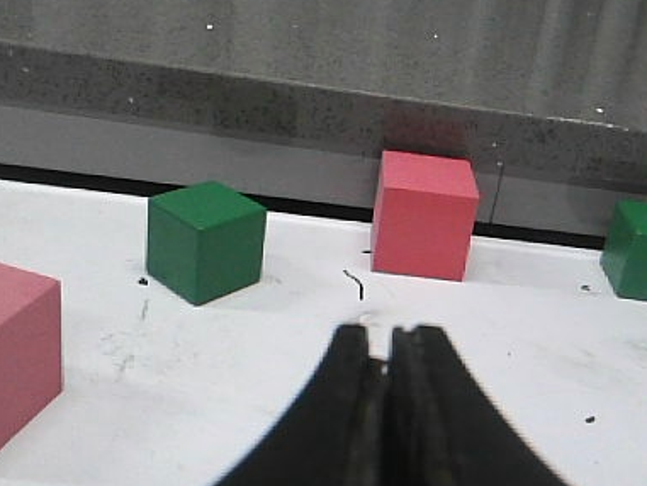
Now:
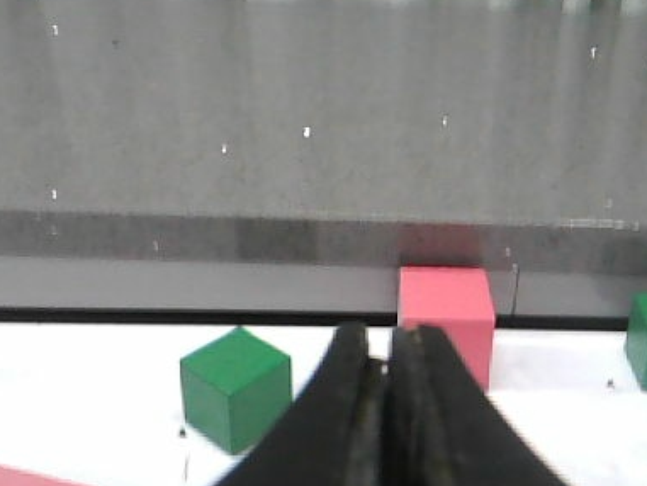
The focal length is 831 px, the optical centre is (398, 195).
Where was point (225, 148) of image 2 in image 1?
[209, 26]
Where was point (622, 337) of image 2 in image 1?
[598, 253]
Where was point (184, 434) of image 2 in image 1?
[144, 282]
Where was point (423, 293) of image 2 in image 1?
[405, 171]
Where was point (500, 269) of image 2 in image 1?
[484, 167]
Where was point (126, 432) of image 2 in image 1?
[83, 271]
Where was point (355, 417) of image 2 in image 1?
on the gripper
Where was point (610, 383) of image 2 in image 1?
[585, 287]
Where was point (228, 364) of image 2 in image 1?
[201, 203]
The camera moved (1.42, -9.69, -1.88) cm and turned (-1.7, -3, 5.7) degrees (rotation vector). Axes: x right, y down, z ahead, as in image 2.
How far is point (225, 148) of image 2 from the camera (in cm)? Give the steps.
Match in image 1: (209, 26)
Lens distortion: small
With the camera's turn undone = (209, 26) rotated by (1.7, 3, -5.7) degrees = (236, 20)
Shift in y = 20 - 148 = -128 px
Pixels from centre = 20 - 195 = -175 px
Depth = (focal length × move down - pixels from centre × move ahead) / shift = (831 × (-9.69) - (-175) × (-1.88)) / (-128) = (-8052.39 - 329) / (-128) = -8381.39 / (-128) = 65.5 cm
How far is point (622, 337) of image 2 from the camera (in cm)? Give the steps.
Match in image 1: (598, 253)
Lens distortion: small
With the camera's turn undone = (598, 253) rotated by (1.7, 3, -5.7) degrees = (648, 206)
Shift in y = 206 - 337 = -131 px
Pixels from centre = 206 - 195 = 11 px
Depth = (focal length × move down - pixels from centre × move ahead) / shift = (831 × (-9.69) - 11 × (-1.88)) / (-131) = (-8052.39 - (-20.68)) / (-131) = -8031.71 / (-131) = 61.3 cm
